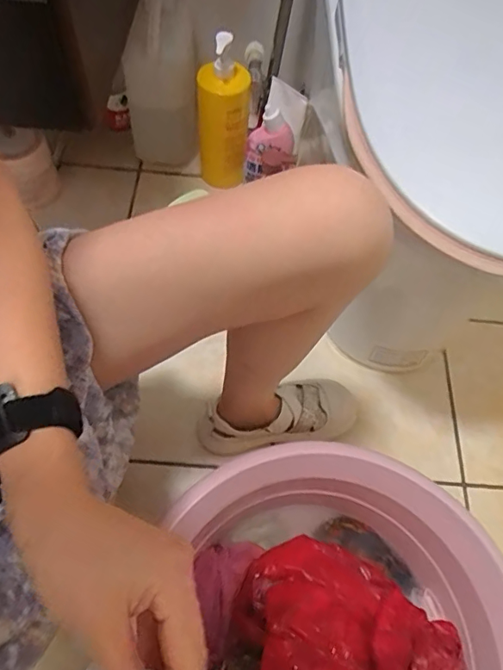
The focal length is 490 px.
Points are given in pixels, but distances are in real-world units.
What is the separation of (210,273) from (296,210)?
0.082 metres

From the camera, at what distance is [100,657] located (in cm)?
24.1

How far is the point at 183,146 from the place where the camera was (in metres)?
0.979

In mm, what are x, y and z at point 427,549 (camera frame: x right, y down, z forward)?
(224, 272, 621)

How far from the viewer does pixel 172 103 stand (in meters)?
0.902

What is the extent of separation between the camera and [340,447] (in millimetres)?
613

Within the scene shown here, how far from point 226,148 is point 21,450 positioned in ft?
2.711

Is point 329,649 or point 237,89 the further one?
point 237,89

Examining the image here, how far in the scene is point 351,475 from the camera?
24.51 inches

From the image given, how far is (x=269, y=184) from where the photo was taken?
375 millimetres

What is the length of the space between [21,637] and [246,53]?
0.995 m

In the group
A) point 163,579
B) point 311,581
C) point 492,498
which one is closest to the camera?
point 163,579

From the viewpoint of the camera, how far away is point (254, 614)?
0.575 meters

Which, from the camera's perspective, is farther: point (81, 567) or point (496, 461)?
point (496, 461)

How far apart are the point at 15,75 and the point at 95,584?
2.099 feet

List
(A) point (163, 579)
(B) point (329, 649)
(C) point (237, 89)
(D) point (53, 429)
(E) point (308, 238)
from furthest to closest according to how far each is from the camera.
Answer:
(C) point (237, 89)
(B) point (329, 649)
(E) point (308, 238)
(D) point (53, 429)
(A) point (163, 579)

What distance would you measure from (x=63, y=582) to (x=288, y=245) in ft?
0.829

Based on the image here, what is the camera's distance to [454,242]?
17.88 inches

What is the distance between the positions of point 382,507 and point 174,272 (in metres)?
0.446

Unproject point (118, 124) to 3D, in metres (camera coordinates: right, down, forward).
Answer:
(-0.279, -0.441, 1.023)

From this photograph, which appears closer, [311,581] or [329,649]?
[329,649]

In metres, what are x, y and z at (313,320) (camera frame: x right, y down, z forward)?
(0.056, -0.013, 0.441)

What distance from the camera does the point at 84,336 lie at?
0.415 metres
